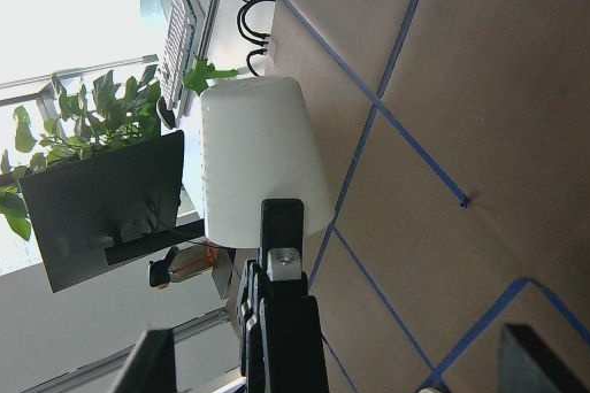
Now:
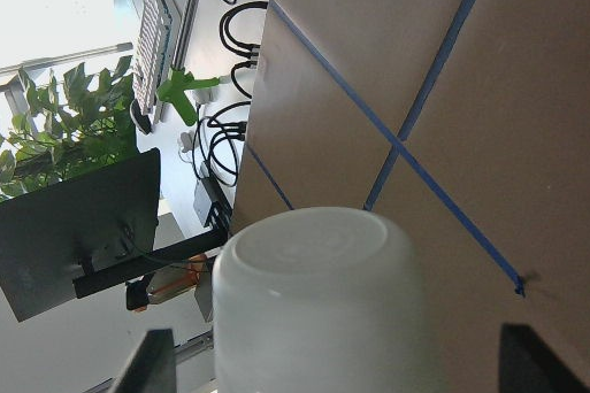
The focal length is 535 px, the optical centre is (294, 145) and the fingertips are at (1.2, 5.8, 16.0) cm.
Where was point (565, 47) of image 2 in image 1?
[486, 10]
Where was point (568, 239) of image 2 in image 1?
[496, 159]
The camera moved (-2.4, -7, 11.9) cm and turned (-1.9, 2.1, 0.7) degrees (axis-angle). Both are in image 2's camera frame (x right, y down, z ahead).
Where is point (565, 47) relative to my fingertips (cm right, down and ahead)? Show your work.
In image 1: (486, 10)
Lens distortion: small
Without the rotation = (486, 10) rotated by (1.9, -2.1, -0.7) degrees = (464, -9)
Shift in x = 464 - 565 = -101 px
Pixels from centre = 464 - 294 = 170 px
Depth = (focal length * move right - pixels from centre * move ahead) / shift = (535 * (-2.4) - 170 * 11.9) / (-101) = (-1284 - 2023) / (-101) = -3307 / (-101) = 32.7 cm
Right of the camera = (x - centre x) * depth / focal length = (565 - 294) * 32.7 / 535 = 16.6 cm
Down from the camera = (y - centre y) * depth / focal length = (47 - 145) * 32.7 / 535 = -6.0 cm
From the fingertips = (right, down, depth) - fingertips = (16.6, -6.0, 32.7) - (1.2, 5.8, 16.0) = (15.4, -11.8, 16.7) cm
Would closing now pinch that exact spot? no
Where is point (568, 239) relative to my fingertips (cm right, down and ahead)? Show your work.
In image 1: (496, 159)
Lens distortion: small
Without the rotation = (496, 159) rotated by (1.9, -2.1, -0.7) degrees = (474, 139)
Shift in y = 139 - 239 = -100 px
Pixels from centre = 139 - 145 = -6 px
Depth = (focal length * move down - pixels from centre * move ahead) / shift = (535 * (-7) - (-6) * 11.9) / (-100) = (-3745 - (-71.4)) / (-100) = -3673.6 / (-100) = 36.7 cm
Right of the camera = (x - centre x) * depth / focal length = (568 - 294) * 36.7 / 535 = 18.8 cm
Down from the camera = (y - centre y) * depth / focal length = (239 - 145) * 36.7 / 535 = 6.4 cm
From the fingertips = (right, down, depth) - fingertips = (18.8, 6.4, 36.7) - (1.2, 5.8, 16.0) = (17.6, 0.6, 20.7) cm
Would closing now pinch that exact spot? no
